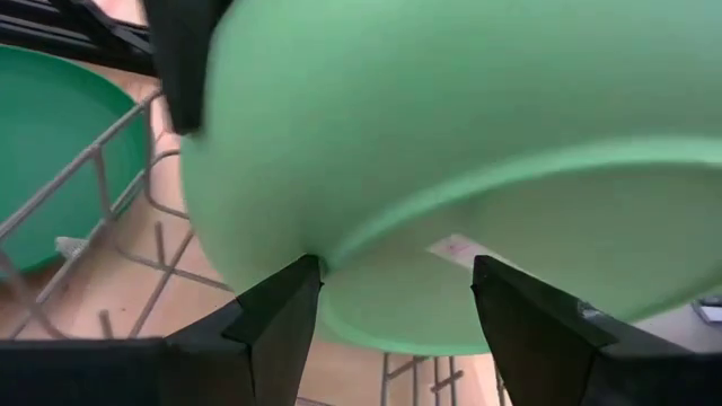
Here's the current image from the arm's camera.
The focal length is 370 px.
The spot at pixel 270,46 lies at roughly 81 mm from the camera.
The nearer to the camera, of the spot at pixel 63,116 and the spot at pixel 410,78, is the spot at pixel 410,78.
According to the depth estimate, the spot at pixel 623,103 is 73 mm from the camera.
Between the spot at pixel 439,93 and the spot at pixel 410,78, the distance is 7 mm.
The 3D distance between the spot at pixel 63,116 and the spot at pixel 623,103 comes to 419 mm.
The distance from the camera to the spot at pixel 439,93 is 75 mm.
